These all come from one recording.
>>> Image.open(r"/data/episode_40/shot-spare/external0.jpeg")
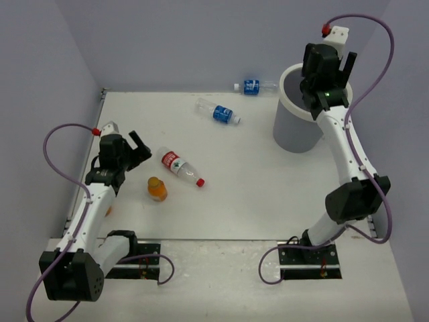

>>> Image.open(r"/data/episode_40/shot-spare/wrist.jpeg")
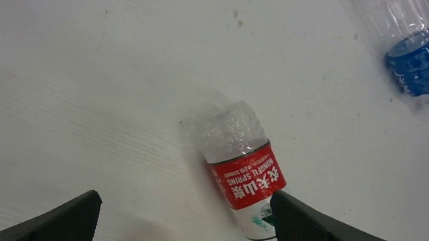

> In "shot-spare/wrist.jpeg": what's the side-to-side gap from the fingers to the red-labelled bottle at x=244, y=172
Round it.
right by 5 centimetres
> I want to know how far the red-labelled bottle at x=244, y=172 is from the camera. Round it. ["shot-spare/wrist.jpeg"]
26 centimetres
